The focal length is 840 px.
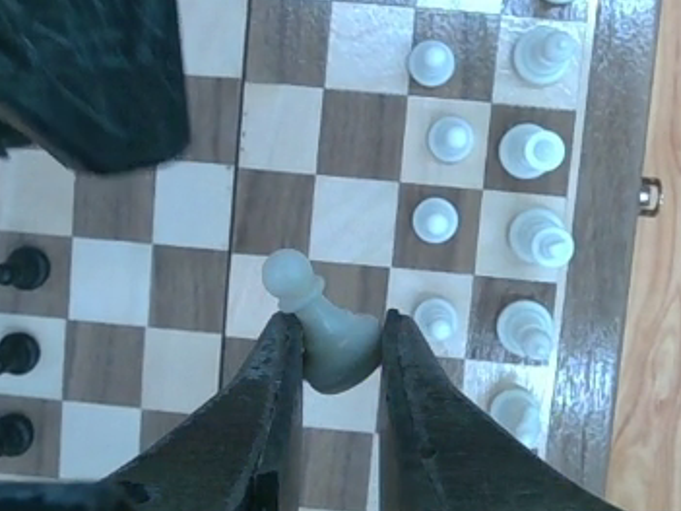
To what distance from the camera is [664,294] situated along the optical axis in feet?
1.060

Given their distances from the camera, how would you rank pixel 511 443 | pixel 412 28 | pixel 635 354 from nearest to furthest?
pixel 511 443, pixel 412 28, pixel 635 354

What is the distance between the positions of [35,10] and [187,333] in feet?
0.771

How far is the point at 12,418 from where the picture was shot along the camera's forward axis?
0.314 m

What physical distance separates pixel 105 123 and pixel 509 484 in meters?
0.054

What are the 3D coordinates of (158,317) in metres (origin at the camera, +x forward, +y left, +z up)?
(0.309, 0.067, -0.023)

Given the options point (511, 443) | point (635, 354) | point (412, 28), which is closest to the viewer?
point (511, 443)

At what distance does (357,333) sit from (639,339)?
8.57 inches

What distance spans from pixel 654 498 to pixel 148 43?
1.005 feet

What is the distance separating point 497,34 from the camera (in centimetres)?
29.2

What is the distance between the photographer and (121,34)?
0.087 m

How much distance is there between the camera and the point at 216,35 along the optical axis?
0.298 m

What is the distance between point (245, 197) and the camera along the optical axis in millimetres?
303

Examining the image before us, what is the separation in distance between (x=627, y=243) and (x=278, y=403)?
226 millimetres

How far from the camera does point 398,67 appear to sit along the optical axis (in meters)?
0.295

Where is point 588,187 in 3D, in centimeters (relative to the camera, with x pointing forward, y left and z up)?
(29.7, -8.8, 2.4)

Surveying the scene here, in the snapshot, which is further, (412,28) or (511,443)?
(412,28)

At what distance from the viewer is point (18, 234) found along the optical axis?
310 millimetres

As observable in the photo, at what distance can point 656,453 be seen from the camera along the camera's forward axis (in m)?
0.330

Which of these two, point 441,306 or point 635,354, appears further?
point 635,354

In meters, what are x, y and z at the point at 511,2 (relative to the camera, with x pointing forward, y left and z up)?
(0.291, -0.060, 0.088)

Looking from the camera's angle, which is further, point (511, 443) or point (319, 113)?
point (319, 113)
